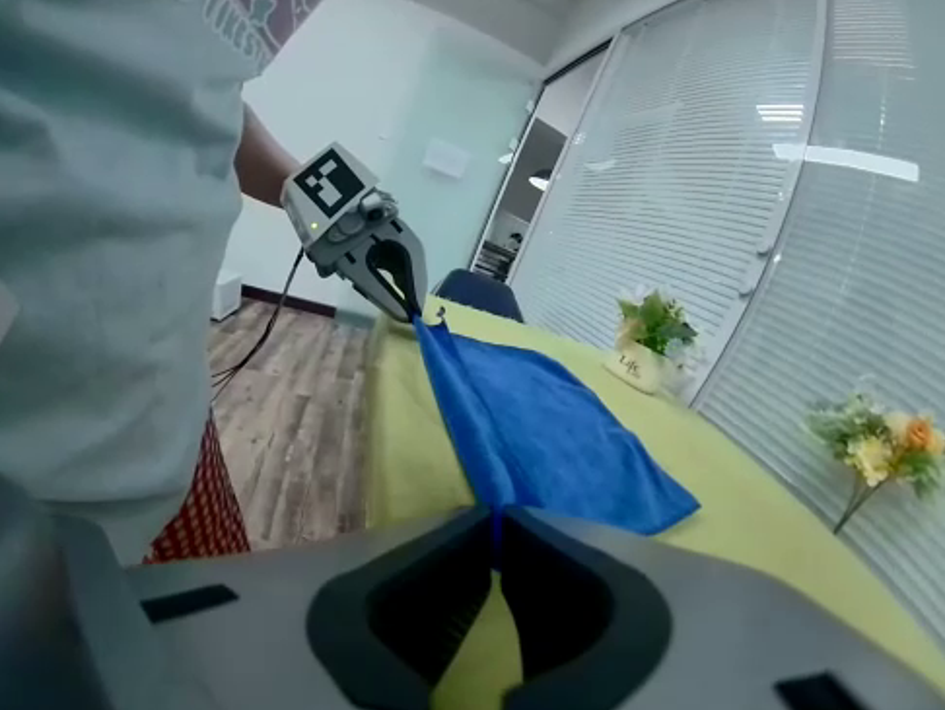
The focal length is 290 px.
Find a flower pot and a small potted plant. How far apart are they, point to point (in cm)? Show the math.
Flower pot: pixel (630, 362), depth ≈ 52.7 cm
Small potted plant: pixel (652, 321), depth ≈ 49.7 cm
Difference across the image ≈ 8.1 cm
Depth difference = 52.7 - 49.7 = 3.0 cm
Total distance = sqrt(difference across the image^2 + depth difference^2) = sqrt(8.1^2 + 3.0^2) = 8.6 cm
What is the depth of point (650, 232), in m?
0.766
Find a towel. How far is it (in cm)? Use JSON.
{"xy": [535, 440], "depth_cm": 22.2}
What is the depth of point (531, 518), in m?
0.092
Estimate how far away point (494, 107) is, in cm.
175.5
